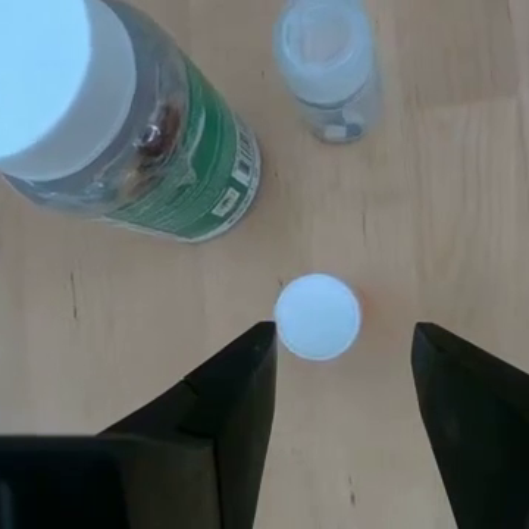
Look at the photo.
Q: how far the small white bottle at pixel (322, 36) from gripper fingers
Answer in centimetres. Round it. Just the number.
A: 10
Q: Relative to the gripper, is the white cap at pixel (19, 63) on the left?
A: yep
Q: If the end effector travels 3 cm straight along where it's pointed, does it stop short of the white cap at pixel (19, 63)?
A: nope
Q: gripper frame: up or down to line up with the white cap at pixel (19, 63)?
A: up
